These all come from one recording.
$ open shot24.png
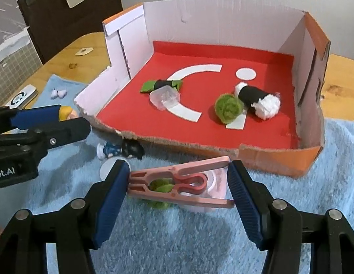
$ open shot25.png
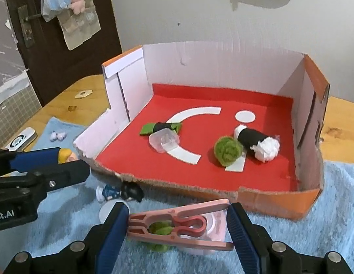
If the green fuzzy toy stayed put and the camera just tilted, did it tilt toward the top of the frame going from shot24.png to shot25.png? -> yes
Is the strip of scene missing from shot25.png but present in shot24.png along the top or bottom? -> bottom
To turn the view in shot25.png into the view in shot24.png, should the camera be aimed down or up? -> down
